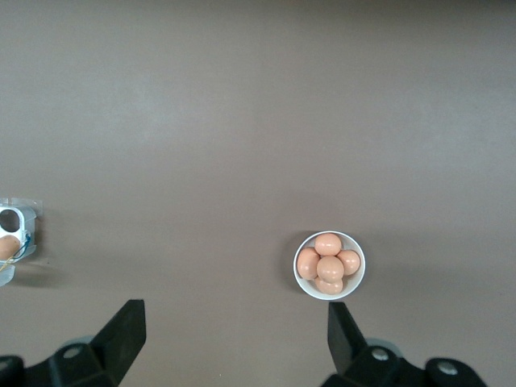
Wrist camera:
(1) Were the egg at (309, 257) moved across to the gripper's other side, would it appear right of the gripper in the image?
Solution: no
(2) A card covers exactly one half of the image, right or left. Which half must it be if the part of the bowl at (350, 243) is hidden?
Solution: right
